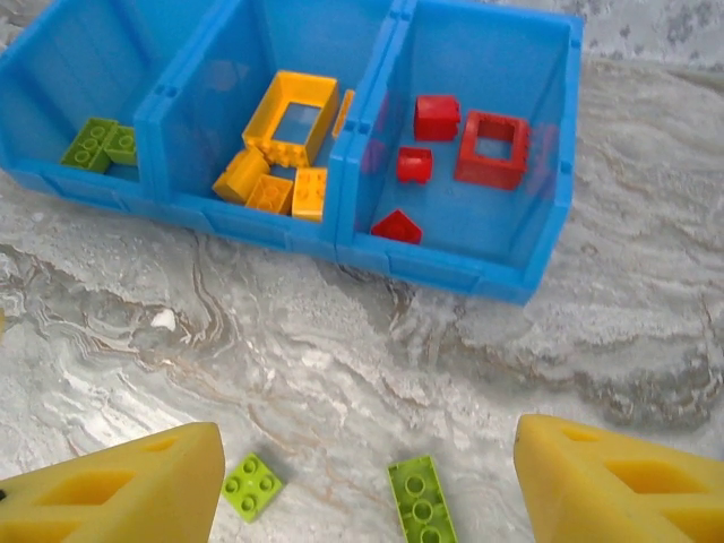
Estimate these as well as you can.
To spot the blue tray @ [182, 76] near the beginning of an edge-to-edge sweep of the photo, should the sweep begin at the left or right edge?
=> left
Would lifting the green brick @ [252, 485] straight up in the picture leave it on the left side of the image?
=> yes
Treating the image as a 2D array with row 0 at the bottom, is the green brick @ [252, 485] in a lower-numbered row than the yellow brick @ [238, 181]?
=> yes
